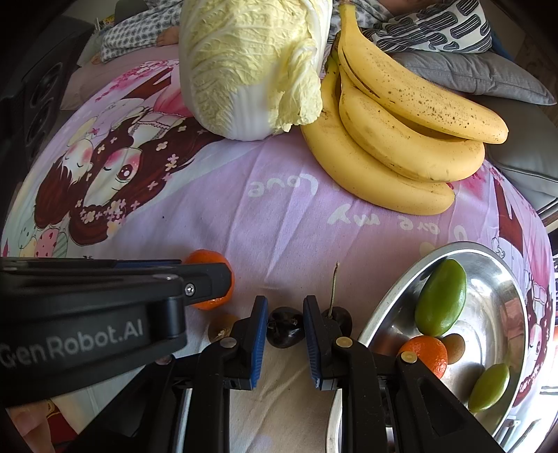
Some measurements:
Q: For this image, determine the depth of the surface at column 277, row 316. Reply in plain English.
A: Maybe 4.7 in.
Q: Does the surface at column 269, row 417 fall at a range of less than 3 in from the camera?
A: no
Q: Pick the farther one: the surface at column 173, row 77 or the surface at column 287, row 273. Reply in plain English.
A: The surface at column 173, row 77, I'd say.
